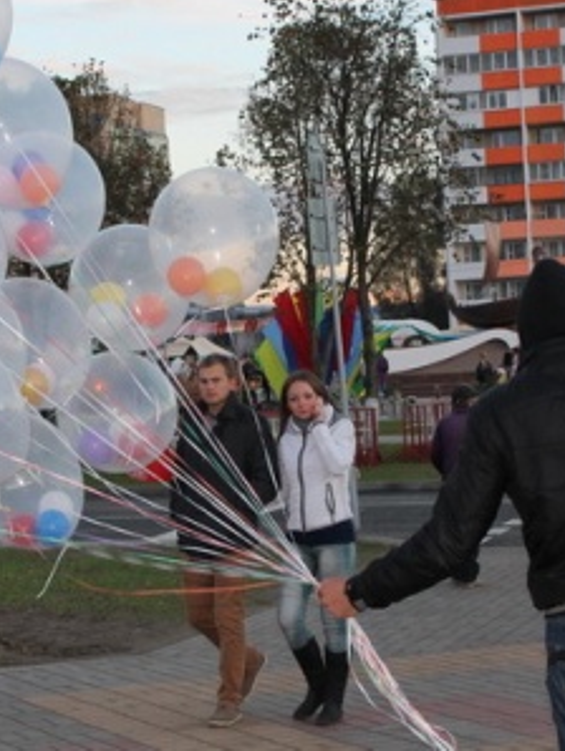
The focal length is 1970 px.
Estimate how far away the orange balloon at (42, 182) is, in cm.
848.8
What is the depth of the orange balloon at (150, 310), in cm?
899.2
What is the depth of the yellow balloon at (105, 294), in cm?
890.6
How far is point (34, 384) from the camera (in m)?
8.25
